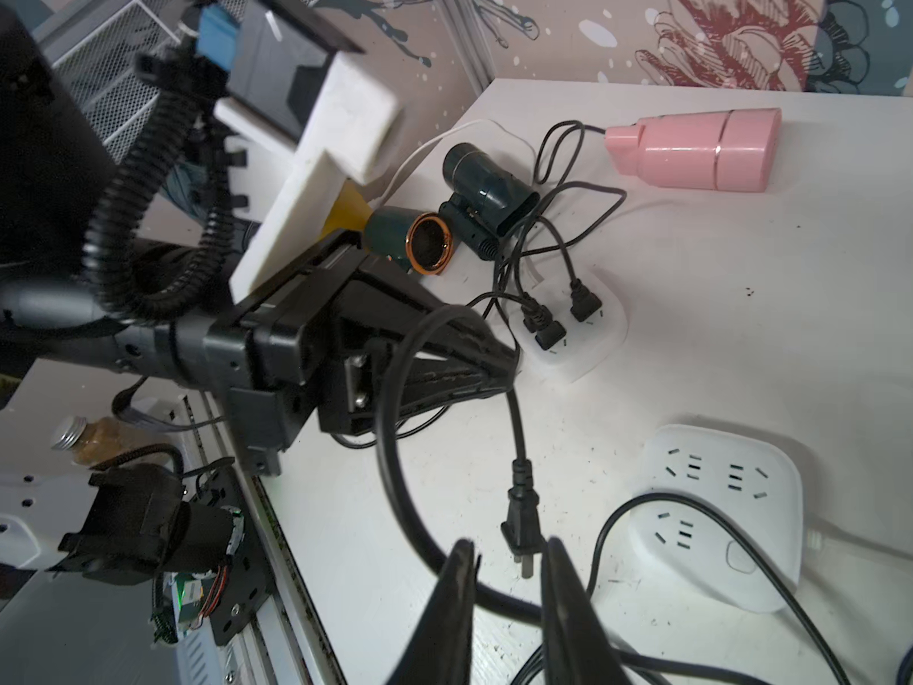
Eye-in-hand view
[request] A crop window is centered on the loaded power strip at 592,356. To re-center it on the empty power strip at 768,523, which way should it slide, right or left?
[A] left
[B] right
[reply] [B] right
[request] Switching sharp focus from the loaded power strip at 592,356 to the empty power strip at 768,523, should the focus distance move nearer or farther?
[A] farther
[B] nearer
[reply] [B] nearer
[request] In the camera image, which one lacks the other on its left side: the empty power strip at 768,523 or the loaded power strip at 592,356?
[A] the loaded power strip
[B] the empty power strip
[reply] [A] the loaded power strip
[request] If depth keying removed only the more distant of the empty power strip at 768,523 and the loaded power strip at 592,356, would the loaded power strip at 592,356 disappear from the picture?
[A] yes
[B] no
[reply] [A] yes
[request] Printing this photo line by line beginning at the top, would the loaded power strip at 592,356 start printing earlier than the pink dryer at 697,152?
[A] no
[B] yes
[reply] [A] no
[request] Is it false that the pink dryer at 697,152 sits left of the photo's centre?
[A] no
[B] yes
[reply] [B] yes
